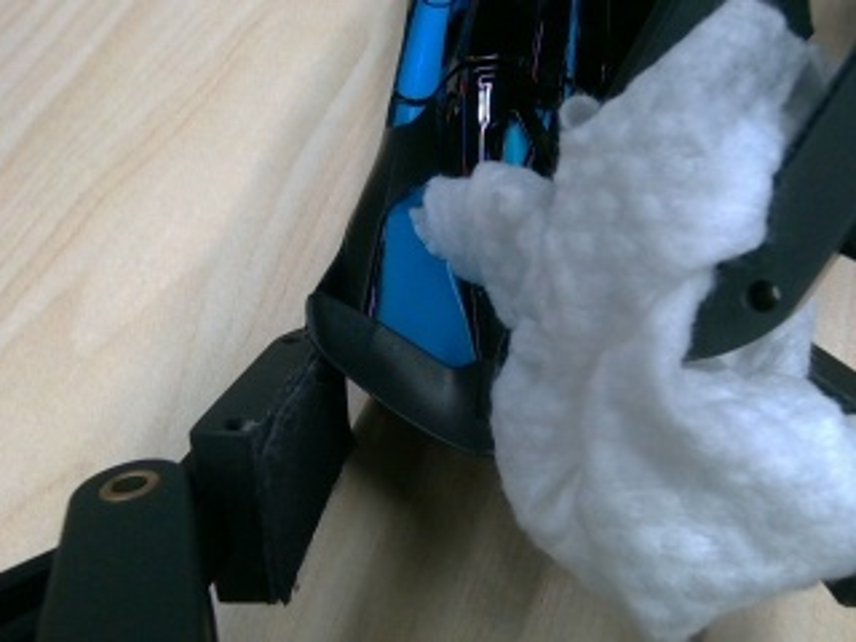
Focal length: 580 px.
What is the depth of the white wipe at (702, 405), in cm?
5.3
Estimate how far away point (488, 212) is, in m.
0.065
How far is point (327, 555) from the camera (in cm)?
10.1
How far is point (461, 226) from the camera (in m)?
0.070
